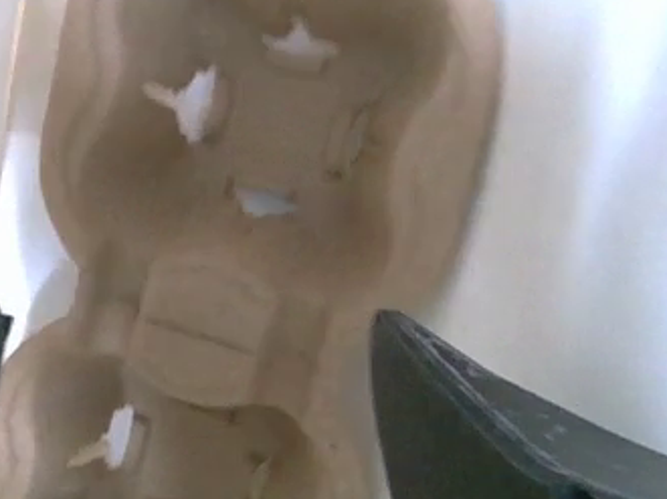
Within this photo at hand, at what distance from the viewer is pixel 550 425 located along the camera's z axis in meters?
0.097

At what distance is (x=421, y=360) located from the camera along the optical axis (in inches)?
4.84

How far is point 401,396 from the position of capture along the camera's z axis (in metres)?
0.134

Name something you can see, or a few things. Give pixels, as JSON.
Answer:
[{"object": "moulded cup carrier", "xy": [253, 209]}]

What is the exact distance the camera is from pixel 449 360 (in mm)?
120

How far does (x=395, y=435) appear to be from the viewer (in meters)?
0.139
